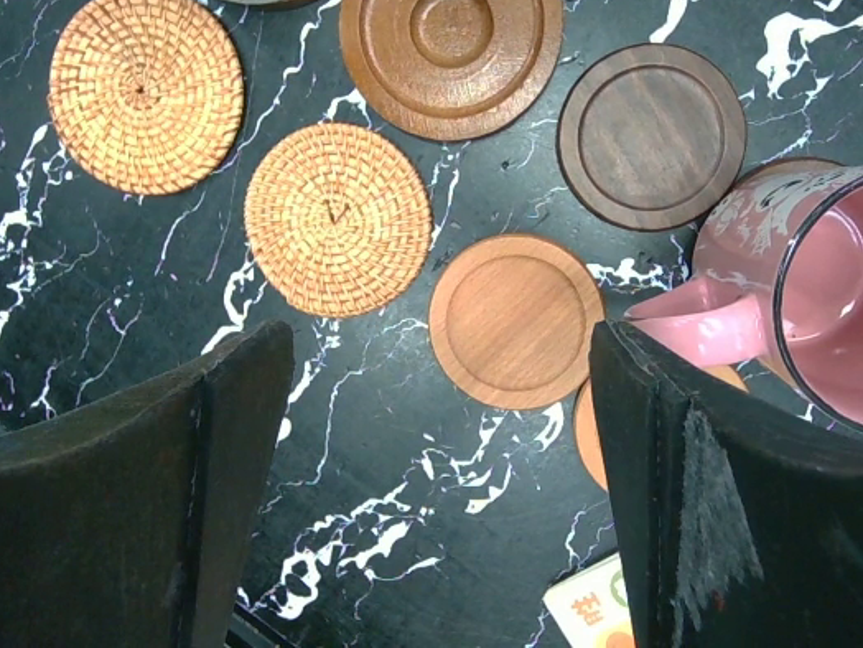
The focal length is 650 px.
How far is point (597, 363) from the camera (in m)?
0.143
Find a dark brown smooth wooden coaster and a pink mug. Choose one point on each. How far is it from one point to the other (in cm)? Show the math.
Dark brown smooth wooden coaster: at (450, 17), depth: about 31.5 cm
Pink mug: at (853, 277), depth: about 30.7 cm
Offset across the image: about 23.1 cm
Depth offset = 31.5 - 30.7 = 0.8 cm
Total distance = sqrt(offset across the image^2 + depth offset^2) = sqrt(23.1^2 + 0.8^2) = 23.1 cm
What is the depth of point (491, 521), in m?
0.345
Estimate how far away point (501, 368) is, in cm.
33.0
